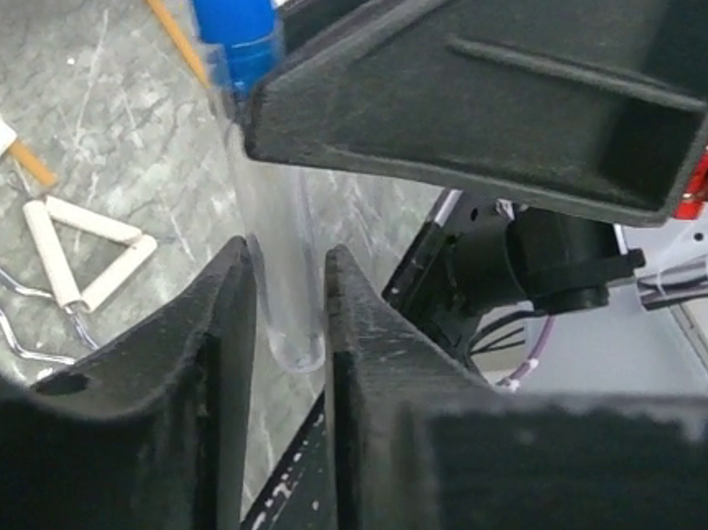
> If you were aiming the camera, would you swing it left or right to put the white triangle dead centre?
left
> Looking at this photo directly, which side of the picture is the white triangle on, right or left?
left
